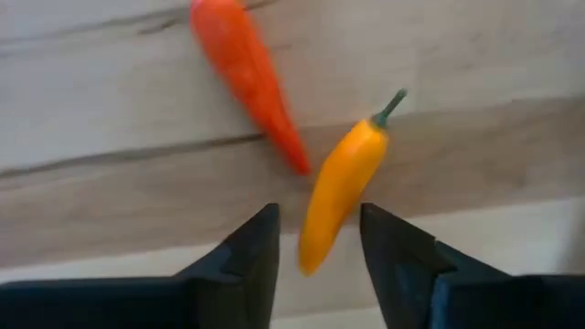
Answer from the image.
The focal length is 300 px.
Reading the objects left to right like words in a sentence, does the orange carrot @ <249, 68> come before or after the yellow-orange pepper @ <340, 186>?
before
In a coordinate system for this image where y increases upward, would the yellow-orange pepper @ <340, 186> get a lower y value than the orange carrot @ <249, 68>?
yes
If this image were projected onto a thin screen and watched from behind the screen, would the yellow-orange pepper @ <340, 186> appear to the left or right of the orange carrot @ <249, 68>?
left
